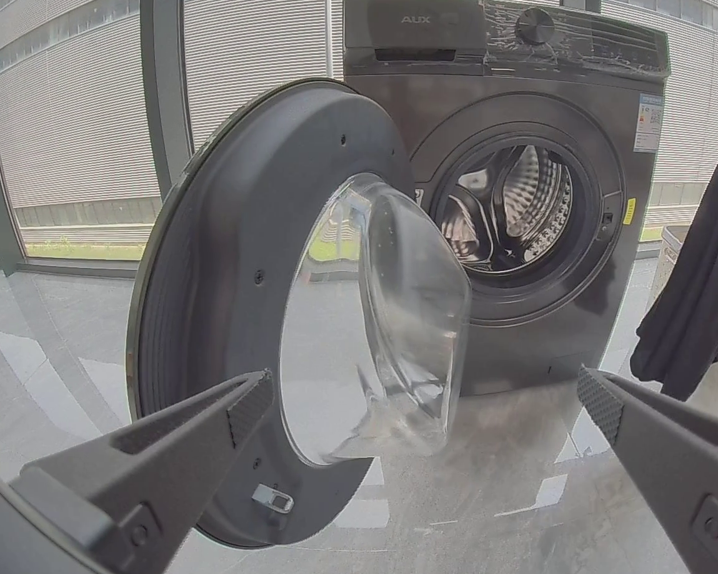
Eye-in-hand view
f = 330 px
Q1. The door at pixel x=294, y=308 is how far from the camera? Measure in m.
A1. 0.224

Q2. Identify the one closer to the camera: the surface at x=160, y=128 or the surface at x=568, y=408.
A2. surface at x=568, y=408

Q3. The surface at x=179, y=308 is how far from the camera? Measure in m.
A3. 0.160

Q4. Which is closer to the camera if you compare the surface at x=666, y=198 and the surface at x=590, y=85?
A4. surface at x=590, y=85

